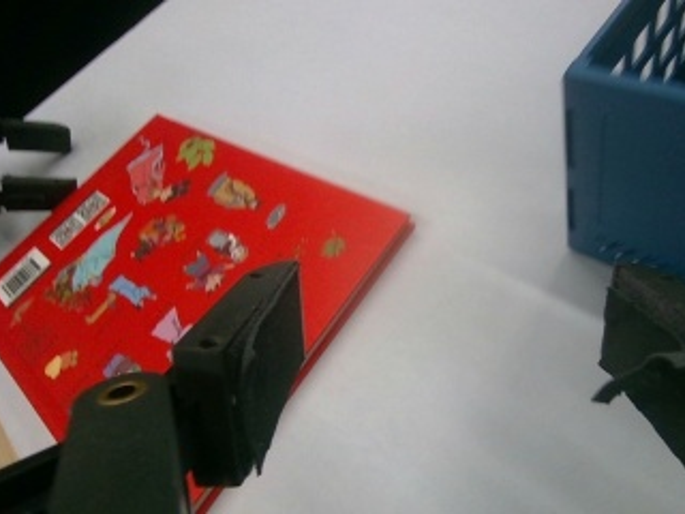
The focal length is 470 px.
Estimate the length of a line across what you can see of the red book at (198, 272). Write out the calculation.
Physical size ~ 17.6 cm
Endpoints: (43, 420), (302, 174)
Size in pixels = sqrt((302 - 43)**2 + (420 - 174)**2) = 357 px
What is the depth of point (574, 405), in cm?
16.5
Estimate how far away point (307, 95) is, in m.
0.316
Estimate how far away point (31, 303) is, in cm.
27.1
